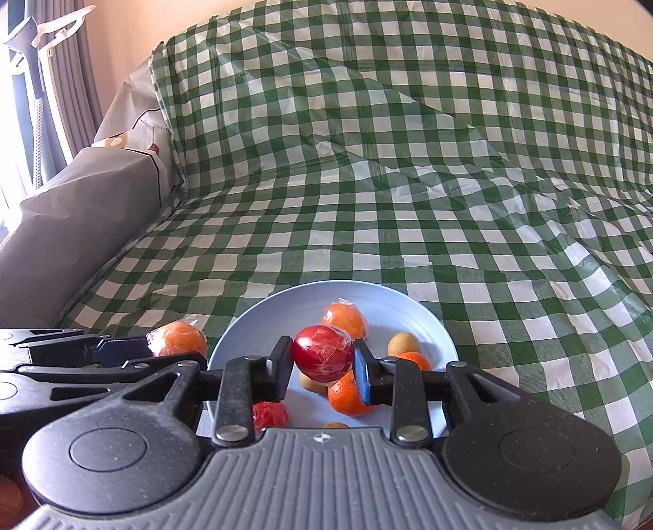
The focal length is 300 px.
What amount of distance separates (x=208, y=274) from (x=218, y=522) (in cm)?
37.6

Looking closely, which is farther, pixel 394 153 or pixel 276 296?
pixel 394 153

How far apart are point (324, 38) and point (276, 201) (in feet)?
1.176

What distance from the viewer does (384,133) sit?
53.2 cm

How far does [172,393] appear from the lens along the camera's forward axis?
0.233ft

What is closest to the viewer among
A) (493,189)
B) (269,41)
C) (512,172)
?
(493,189)

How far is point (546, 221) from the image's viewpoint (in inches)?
14.61

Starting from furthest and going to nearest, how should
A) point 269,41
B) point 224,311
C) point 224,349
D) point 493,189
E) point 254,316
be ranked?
point 269,41
point 493,189
point 224,311
point 254,316
point 224,349

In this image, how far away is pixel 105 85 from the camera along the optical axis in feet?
2.335

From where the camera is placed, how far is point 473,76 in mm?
470

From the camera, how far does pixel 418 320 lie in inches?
10.31

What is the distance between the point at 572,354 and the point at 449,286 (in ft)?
0.526

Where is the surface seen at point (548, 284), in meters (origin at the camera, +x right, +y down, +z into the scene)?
(0.274, 0.014, 0.296)

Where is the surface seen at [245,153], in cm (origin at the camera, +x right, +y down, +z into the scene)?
(-15.9, -24.6, 58.3)

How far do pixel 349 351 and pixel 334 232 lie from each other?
311mm

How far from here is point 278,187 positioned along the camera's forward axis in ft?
1.807

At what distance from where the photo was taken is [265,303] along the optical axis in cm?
29.2

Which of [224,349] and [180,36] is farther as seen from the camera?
[180,36]

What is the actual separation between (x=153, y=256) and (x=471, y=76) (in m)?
0.681

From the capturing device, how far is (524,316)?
268 millimetres

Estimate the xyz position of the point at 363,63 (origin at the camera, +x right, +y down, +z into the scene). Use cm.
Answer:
(8.1, -41.2, 49.3)

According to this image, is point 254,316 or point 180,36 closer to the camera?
point 254,316

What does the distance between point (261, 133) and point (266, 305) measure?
0.414 m
